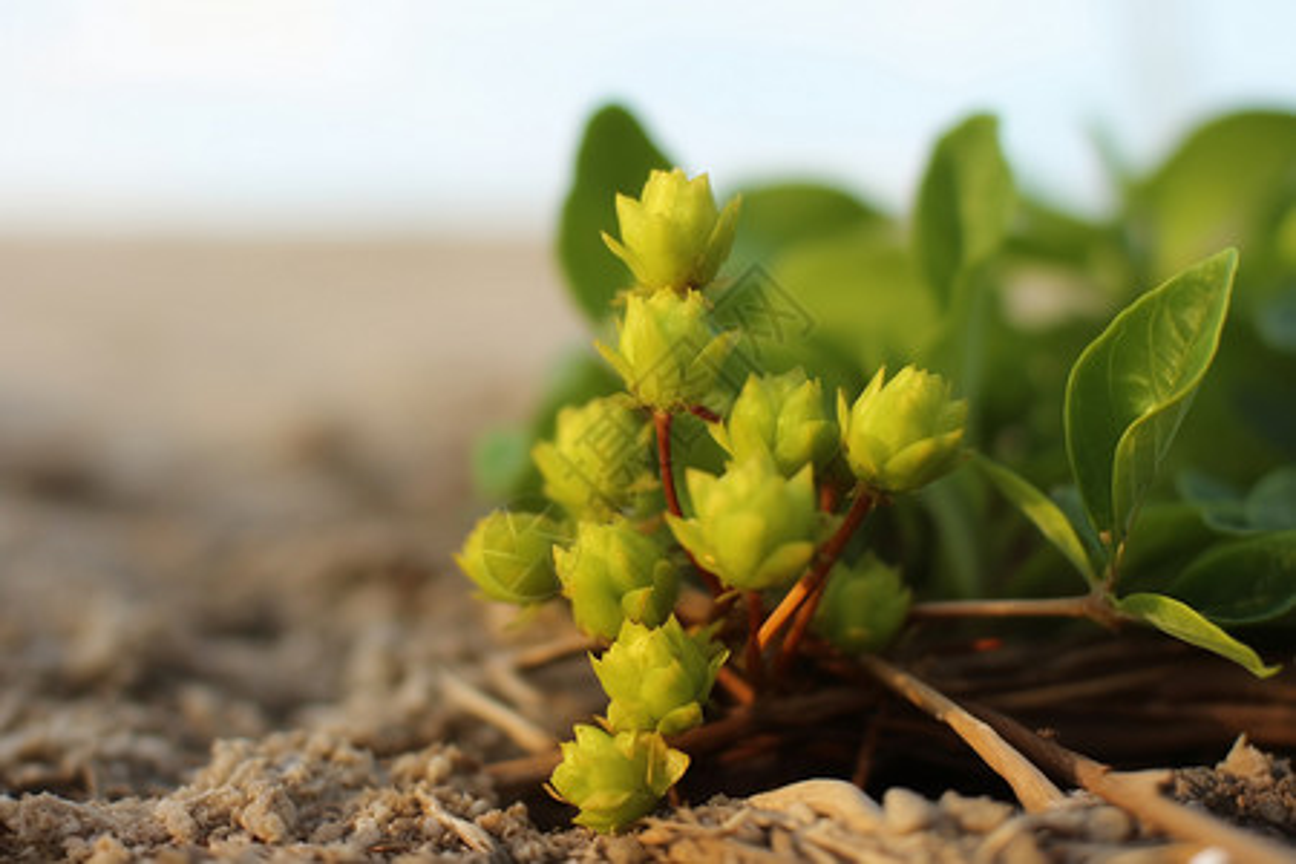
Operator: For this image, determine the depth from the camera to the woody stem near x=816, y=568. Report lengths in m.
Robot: ~0.183 m.
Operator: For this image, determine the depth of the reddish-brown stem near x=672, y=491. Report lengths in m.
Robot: ~0.184 m.
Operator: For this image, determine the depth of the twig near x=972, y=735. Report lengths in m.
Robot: ~0.187 m.
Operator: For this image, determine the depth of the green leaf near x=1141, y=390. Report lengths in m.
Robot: ~0.193 m.
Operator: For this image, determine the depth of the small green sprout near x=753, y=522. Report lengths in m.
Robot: ~0.168 m.
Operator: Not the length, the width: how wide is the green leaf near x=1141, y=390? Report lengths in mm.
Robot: ~11 mm.
